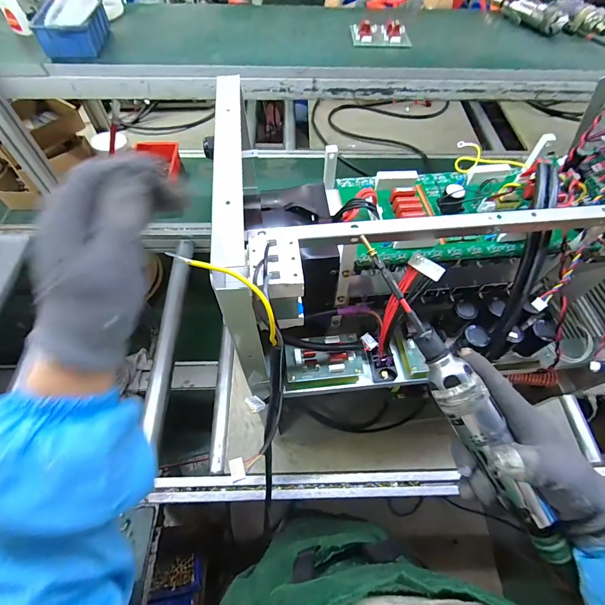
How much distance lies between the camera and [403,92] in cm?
67.5

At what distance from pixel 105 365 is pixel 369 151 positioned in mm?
1103

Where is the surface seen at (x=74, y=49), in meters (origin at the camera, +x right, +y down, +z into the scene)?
(-0.419, -0.464, 0.627)

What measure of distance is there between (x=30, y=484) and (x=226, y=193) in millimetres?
229

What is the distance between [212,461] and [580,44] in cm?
109.7

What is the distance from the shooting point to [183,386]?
0.944 metres

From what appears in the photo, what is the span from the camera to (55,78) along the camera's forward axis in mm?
639

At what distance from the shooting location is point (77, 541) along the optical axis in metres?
0.208

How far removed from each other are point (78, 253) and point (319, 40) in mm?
716

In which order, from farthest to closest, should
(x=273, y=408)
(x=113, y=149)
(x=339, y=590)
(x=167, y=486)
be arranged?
1. (x=113, y=149)
2. (x=167, y=486)
3. (x=273, y=408)
4. (x=339, y=590)

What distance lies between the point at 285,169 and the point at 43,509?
1.064 m

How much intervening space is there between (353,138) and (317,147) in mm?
140

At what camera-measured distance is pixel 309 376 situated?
437 millimetres

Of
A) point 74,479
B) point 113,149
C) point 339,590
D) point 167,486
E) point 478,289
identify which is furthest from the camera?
point 113,149

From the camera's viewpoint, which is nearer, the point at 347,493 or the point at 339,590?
the point at 339,590

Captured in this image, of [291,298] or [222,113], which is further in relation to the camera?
[222,113]

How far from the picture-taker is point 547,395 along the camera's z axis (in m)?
0.643

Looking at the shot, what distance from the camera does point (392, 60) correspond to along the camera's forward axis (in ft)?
2.210

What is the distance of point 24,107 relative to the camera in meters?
0.914

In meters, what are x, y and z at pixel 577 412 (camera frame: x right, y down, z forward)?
(0.574, 0.229, 0.712)

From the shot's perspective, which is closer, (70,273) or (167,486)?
(70,273)

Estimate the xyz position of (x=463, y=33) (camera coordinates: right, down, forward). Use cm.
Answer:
(36.6, -61.4, 77.8)

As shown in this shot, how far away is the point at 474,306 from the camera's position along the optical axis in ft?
1.412
